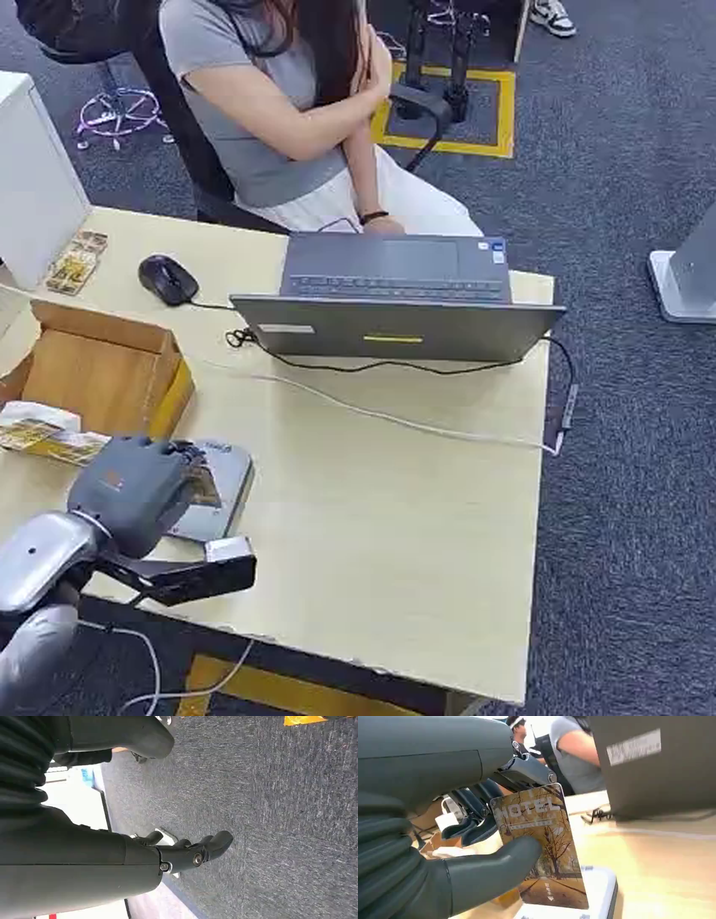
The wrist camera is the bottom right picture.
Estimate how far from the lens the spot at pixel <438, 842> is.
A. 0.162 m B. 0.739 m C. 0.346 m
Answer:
C. 0.346 m
